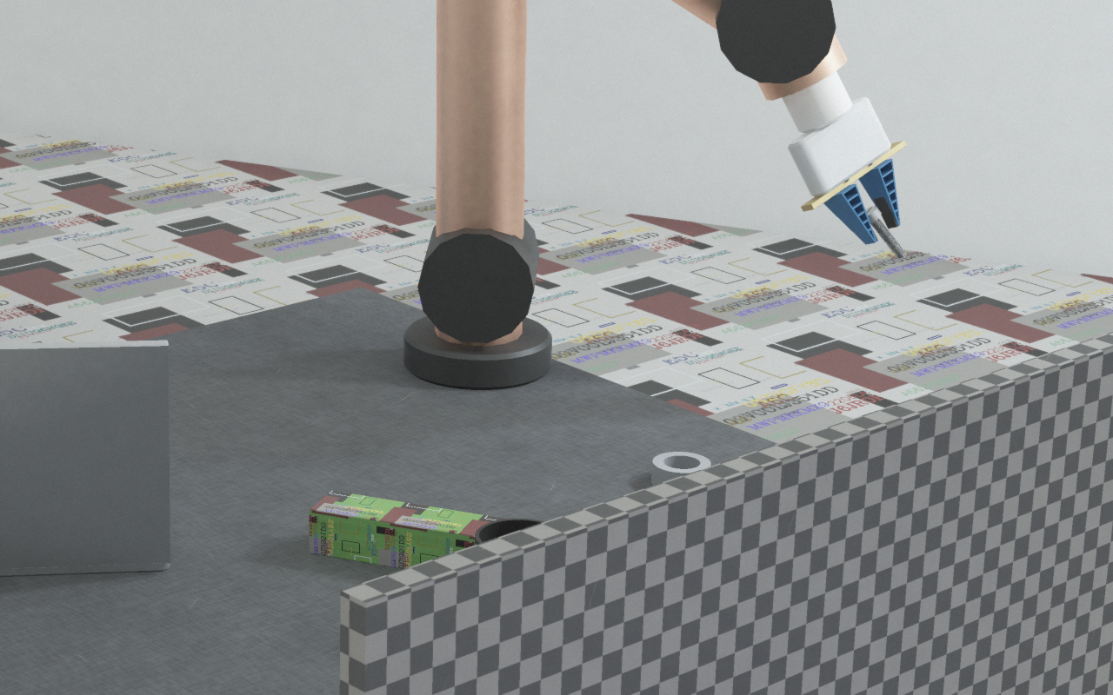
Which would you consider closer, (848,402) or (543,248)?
(848,402)

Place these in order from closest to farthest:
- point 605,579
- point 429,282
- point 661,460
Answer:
point 605,579, point 661,460, point 429,282

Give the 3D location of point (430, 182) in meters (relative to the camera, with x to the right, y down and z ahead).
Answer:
(-0.250, -0.329, 5.447)

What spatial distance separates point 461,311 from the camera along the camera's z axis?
8.376 feet

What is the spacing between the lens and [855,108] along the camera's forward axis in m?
2.556

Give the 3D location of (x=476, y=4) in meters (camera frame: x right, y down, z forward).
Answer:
(-0.072, -0.310, 2.476)

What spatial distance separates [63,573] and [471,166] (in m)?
0.603

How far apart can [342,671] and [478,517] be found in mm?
784

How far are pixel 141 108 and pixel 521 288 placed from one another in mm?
3222

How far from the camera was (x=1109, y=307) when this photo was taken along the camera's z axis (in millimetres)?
4850

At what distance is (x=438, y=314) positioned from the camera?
8.382 ft

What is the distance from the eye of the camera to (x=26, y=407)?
2.058 m

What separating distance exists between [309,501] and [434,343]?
1.085 feet

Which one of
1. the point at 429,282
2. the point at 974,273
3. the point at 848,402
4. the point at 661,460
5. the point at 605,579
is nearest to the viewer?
the point at 605,579

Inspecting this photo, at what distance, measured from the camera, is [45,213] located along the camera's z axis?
17.025 feet

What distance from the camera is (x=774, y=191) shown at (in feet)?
17.061

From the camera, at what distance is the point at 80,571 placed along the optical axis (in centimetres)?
213.6

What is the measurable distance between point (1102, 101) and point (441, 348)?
8.651 feet

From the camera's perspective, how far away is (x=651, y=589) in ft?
4.980

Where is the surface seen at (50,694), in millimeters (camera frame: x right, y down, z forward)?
(-358, 246, 1940)

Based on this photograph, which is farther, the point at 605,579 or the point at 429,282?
the point at 429,282

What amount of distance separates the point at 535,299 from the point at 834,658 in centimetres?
314.9

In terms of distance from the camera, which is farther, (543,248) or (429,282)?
(543,248)
